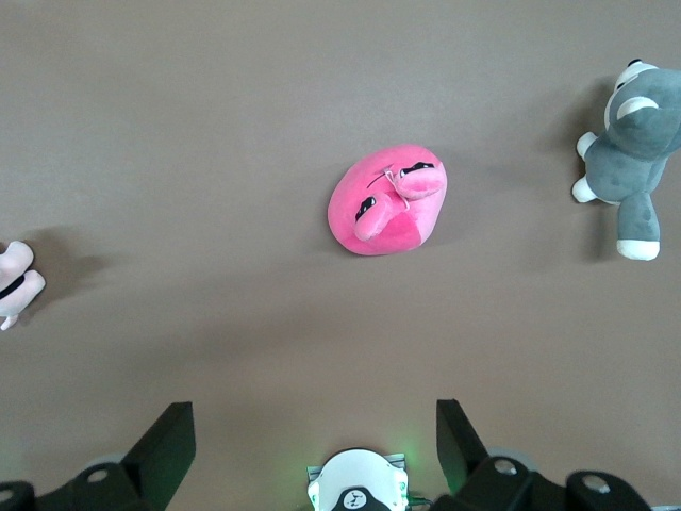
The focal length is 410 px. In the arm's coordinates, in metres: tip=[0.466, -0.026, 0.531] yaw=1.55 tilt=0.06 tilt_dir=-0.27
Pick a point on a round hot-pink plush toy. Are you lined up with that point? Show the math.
Round hot-pink plush toy: at (386, 201)
Spot straight below the gripper: (337, 241)
Offset right in the picture ≈ 0.064 m
Offset up in the picture ≈ 0.063 m
Picture right, in the arm's axes = (cos(yaw), sin(yaw)) = (cos(1.55), sin(1.55)) = (0.021, 1.000)
Picture up, in the arm's axes = (-sin(yaw), cos(yaw)) = (-1.000, 0.021)
Move = offset right × picture right + offset up × picture up = 0.064 × (0.021, 1.000) + 0.063 × (-1.000, 0.021) = (-0.062, 0.065) m
Goal = tip + move = (0.466, -0.026) + (-0.062, 0.065) = (0.404, 0.039) m
Distance to move = √((-0.062)² + 0.065²) = 0.090 m
Lined up (within 0.02 m)? 0.090 ≥ 0.02, so no
